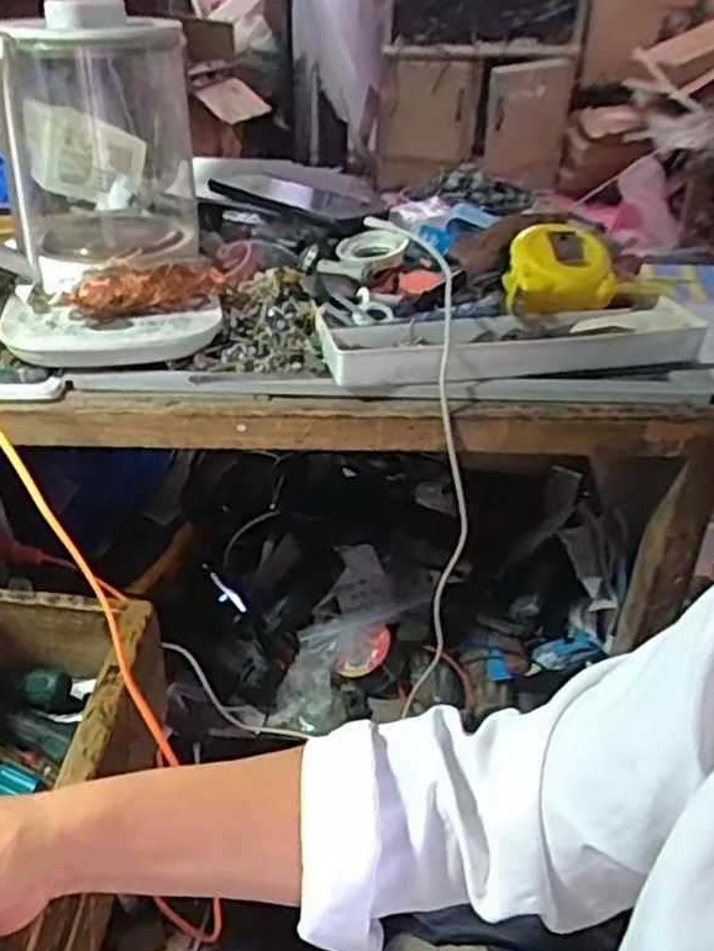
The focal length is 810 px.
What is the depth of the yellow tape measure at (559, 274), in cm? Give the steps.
Edges: (501, 278), (617, 278)
Actual size ≈ 8.8 cm
Apparent size = 617 − 501 = 116 px
Distance from the camera = focal length × actual size / apparent size = 810 × 8.8 / 116 = 61.4 cm
